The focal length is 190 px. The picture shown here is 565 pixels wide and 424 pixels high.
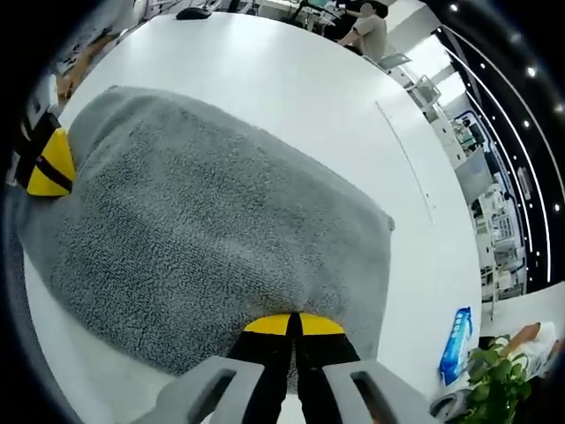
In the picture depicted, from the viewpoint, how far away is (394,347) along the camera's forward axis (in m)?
0.156

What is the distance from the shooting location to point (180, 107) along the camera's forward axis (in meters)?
0.111

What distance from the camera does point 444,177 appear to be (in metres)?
0.420

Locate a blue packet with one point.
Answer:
(455,344)

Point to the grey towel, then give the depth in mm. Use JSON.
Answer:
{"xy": [212, 230], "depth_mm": 100}

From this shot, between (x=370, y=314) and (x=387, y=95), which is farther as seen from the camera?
(x=387, y=95)

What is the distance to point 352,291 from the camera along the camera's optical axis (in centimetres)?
13.2

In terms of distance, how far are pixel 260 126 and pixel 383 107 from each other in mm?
357

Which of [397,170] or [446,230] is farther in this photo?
[446,230]

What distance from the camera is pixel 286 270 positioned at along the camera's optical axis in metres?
0.113

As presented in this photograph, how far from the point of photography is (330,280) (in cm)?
12.6

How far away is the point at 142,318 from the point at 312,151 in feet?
0.633

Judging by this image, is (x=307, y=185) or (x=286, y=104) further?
(x=286, y=104)

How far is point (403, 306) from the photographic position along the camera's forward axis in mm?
176

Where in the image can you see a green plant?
(494, 375)

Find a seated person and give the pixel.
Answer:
(366, 31)

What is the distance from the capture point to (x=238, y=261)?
0.102 m

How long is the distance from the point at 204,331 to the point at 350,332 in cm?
10.3

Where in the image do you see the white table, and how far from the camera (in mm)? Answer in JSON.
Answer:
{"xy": [291, 79], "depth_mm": 205}

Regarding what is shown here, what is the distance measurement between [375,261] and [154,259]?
0.168m

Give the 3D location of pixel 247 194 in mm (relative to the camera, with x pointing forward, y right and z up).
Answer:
(117, -27, 20)

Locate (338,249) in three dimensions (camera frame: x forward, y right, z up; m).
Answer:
(0.136, 0.036, -0.018)
